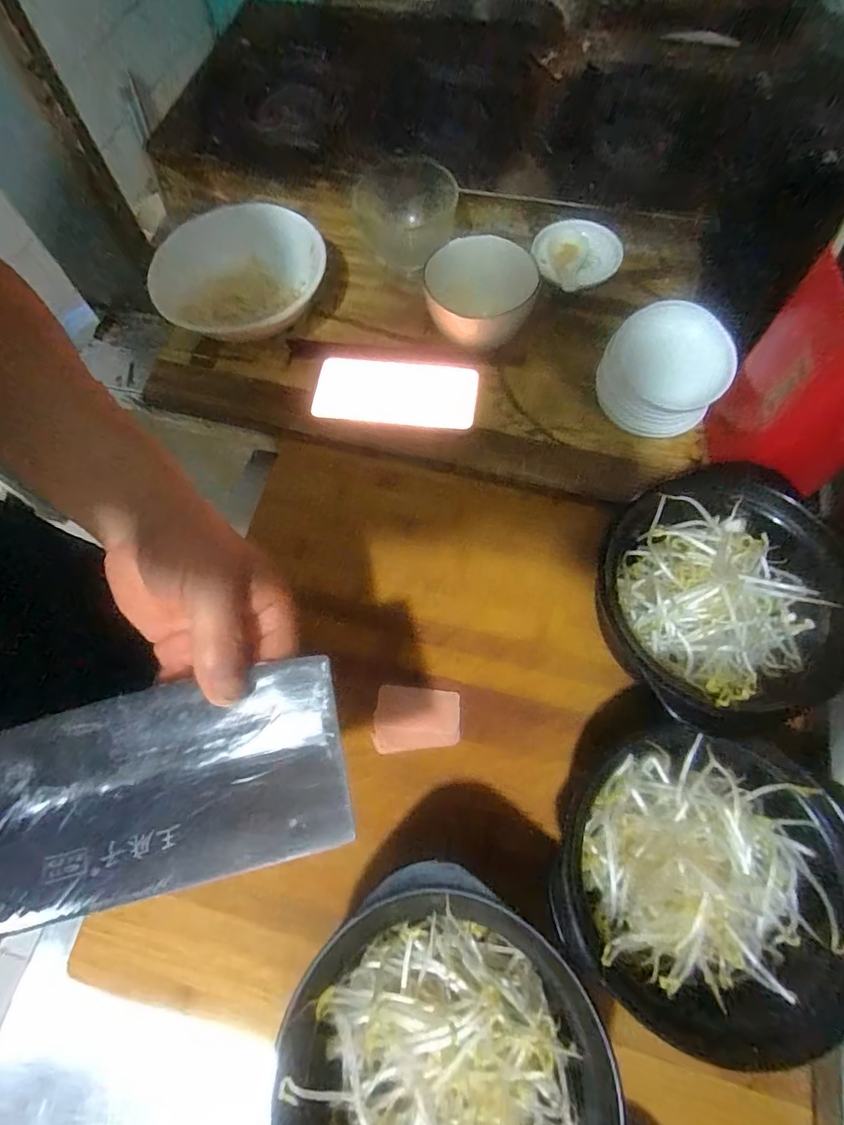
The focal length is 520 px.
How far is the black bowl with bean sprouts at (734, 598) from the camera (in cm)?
38.8
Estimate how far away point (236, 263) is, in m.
0.50
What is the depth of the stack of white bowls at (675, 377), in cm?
45.5
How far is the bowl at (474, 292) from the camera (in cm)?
50.8
